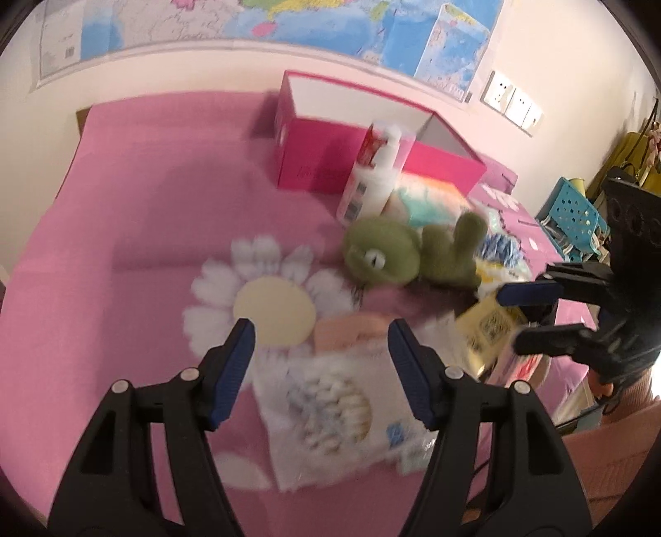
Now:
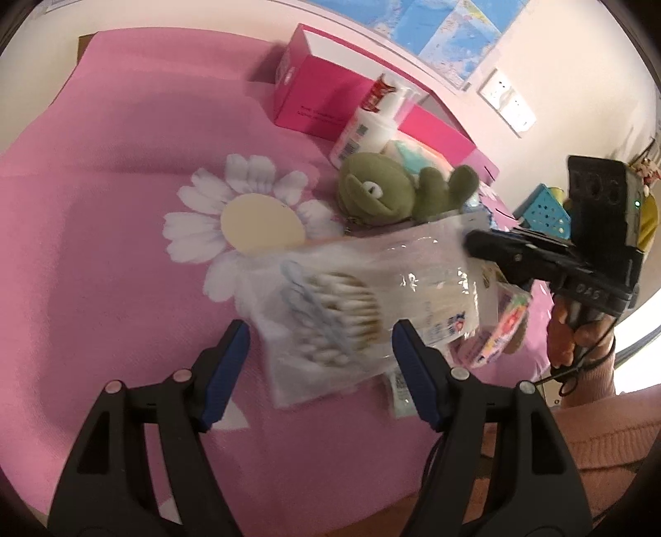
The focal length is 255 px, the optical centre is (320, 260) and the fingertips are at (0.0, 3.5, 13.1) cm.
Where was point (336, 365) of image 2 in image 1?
[337, 453]
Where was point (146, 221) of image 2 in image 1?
[166, 320]
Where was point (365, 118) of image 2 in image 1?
[362, 176]
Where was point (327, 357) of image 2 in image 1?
[329, 447]
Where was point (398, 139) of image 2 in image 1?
[401, 186]
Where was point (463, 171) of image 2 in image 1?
[468, 221]
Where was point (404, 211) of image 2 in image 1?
[410, 275]
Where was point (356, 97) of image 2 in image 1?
[352, 151]
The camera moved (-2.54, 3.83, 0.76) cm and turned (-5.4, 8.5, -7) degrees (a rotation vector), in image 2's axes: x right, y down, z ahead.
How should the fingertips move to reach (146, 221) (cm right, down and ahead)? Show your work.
Same point in image 1: (166, 320)
Lens distortion: too large to triangulate
Estimated depth ~ 13.2 cm
Right of the camera ~ -11.0 cm
Down from the camera ~ -2.4 cm
Offset = (right, down, depth) - fingertips = (-11.0, -2.4, 13.2) - (0.0, 3.5, 13.1) = (-11.0, -5.9, 0.1) cm
Between the fingers? no
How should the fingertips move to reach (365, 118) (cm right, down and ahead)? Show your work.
Same point in image 1: (362, 176)
Lens distortion: too large to triangulate
Estimated depth ~ 20.6 cm
Right of the camera ~ 4.2 cm
Down from the camera ~ -13.1 cm
Offset = (right, down, depth) - fingertips = (4.2, -13.1, 20.6) - (0.0, 3.5, 13.1) = (4.2, -16.6, 7.5) cm
Between the fingers? no
